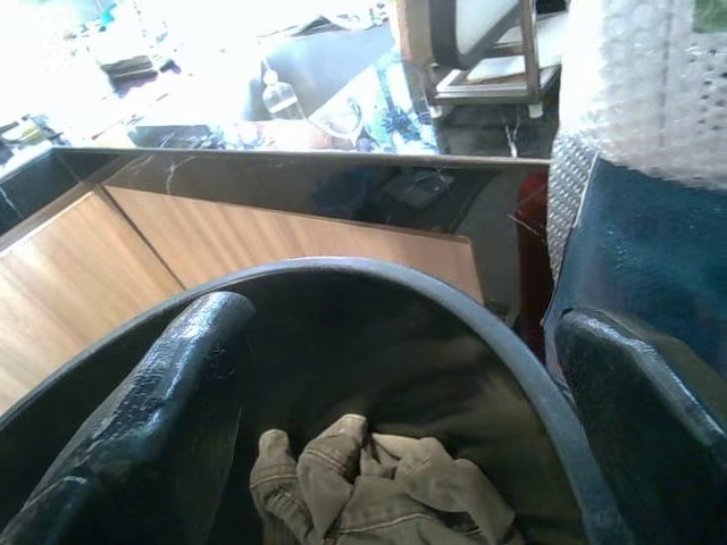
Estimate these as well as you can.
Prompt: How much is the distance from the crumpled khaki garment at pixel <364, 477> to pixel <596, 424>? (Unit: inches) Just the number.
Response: 9.5

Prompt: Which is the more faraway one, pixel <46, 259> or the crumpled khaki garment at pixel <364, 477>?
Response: pixel <46, 259>

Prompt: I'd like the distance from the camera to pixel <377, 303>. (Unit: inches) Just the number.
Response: 9.3

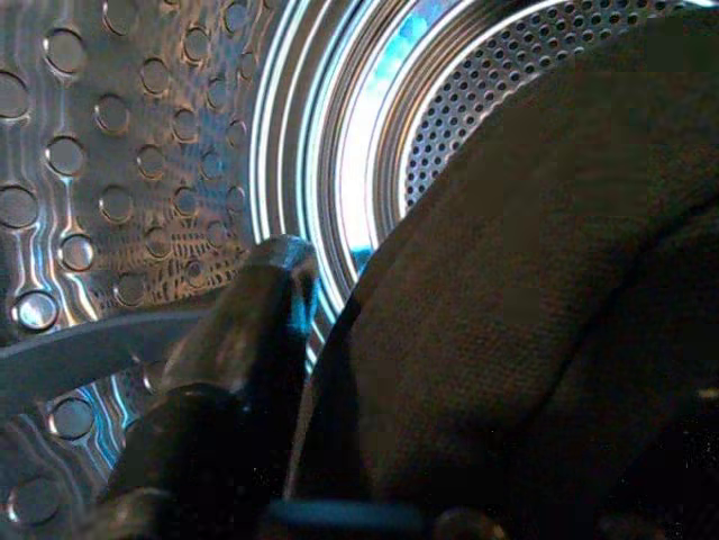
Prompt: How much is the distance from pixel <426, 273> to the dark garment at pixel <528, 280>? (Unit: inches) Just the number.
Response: 0.7

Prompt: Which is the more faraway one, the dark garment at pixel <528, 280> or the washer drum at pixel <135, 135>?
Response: washer drum

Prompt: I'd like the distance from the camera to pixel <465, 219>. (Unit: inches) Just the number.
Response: 2.8

